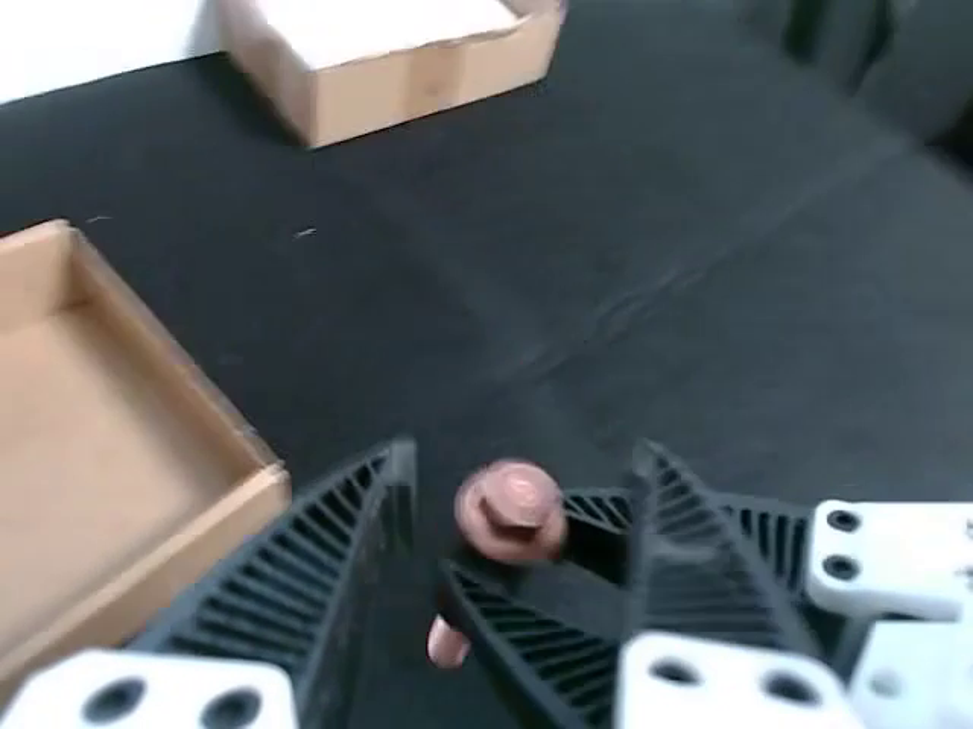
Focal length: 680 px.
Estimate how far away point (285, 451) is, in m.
0.272
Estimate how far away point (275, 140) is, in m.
0.390
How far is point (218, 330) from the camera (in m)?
0.304
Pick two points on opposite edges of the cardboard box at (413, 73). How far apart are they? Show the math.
True size ≈ 19.0 cm
Endpoints: (247, 73), (545, 73)
Size in the image = 545 − 247 = 298 px
